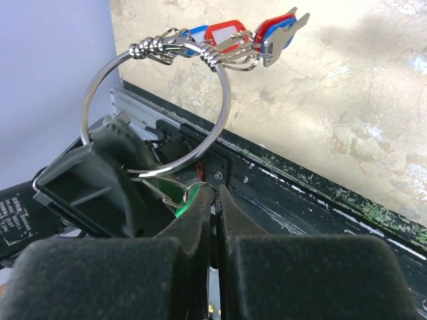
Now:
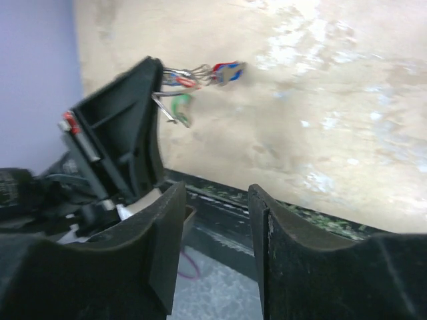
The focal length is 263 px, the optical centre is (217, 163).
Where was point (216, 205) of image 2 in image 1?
[279, 183]
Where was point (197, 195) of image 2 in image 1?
[255, 166]
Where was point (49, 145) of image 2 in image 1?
[77, 77]
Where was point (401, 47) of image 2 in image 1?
out of view
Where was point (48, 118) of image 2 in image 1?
[72, 44]
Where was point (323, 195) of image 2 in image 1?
out of view
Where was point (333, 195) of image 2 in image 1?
out of view
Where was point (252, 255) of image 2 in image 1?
hidden
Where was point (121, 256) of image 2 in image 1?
on the gripper
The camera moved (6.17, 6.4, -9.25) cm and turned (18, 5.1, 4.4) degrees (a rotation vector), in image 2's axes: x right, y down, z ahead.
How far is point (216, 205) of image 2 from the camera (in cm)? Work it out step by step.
Match in image 1: (279, 183)
Lens distortion: small
Corrected for the turn = (279, 183) rotated by (-18, -5.1, -4.4) degrees = (263, 266)
Shift in y = 266 − 205 = 61 px
Pixels from centre = 266 − 163 = 103 px
Depth = (focal length × move down − pixels from centre × move ahead) ÷ shift = (263 × 6.4 − 103 × (-9.25)) ÷ 61 = (1683.2 − (-952.75)) ÷ 61 = 2635.95 ÷ 61 = 43.2 cm
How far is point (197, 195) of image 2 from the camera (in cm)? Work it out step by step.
Match in image 1: (255, 166)
Lens distortion: small
Corrected for the turn = (255, 166) rotated by (-18, -5.1, -4.4) degrees = (236, 249)
Shift in y = 249 − 195 = 54 px
Pixels from centre = 249 − 163 = 86 px
Depth = (focal length × move down − pixels from centre × move ahead) ÷ shift = (263 × 6.4 − 86 × (-9.25)) ÷ 54 = (1683.2 − (-795.5)) ÷ 54 = 2478.7 ÷ 54 = 45.9 cm
